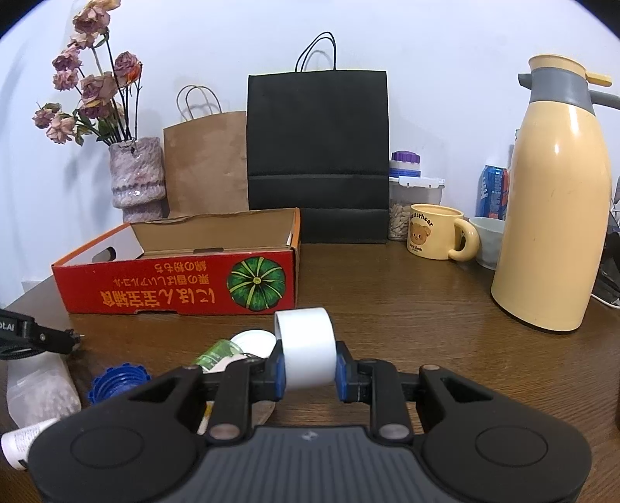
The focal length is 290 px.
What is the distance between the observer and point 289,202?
512 mm

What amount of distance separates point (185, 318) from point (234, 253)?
9.7 centimetres

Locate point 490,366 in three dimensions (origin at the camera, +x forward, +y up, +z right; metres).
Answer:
(0.210, -0.077, 0.158)

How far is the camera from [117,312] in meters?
0.295

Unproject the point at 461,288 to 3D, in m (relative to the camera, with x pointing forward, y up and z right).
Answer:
(0.348, -0.013, 0.200)

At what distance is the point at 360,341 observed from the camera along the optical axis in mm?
258

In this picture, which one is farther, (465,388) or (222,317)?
(222,317)

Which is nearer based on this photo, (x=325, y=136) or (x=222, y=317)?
(x=222, y=317)

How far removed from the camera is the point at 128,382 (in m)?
0.182

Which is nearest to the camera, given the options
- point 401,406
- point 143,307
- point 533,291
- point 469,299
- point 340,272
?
point 401,406

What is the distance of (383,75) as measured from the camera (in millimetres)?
405

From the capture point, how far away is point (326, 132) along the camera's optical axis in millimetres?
459

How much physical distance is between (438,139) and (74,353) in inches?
29.05

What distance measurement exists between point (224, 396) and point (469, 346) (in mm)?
244

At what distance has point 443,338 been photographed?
0.254 meters

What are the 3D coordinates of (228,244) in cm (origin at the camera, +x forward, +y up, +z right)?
(50.1, 6.2, -14.9)

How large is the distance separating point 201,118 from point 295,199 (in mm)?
285

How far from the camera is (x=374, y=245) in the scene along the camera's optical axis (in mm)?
518

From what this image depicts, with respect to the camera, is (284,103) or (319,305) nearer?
(319,305)

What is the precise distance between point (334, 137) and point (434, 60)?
338 millimetres

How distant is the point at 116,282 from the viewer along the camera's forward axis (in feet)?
0.907

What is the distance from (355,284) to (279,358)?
26.6 centimetres

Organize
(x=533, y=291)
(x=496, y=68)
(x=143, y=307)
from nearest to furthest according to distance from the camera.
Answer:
1. (x=533, y=291)
2. (x=143, y=307)
3. (x=496, y=68)
